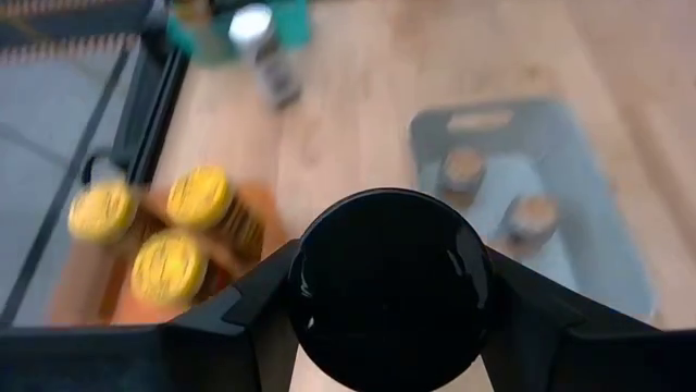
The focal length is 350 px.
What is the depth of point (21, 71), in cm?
201.0
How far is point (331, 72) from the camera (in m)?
0.47
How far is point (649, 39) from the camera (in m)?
0.42
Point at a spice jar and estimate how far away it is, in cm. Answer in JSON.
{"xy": [207, 207], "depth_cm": 25.8}
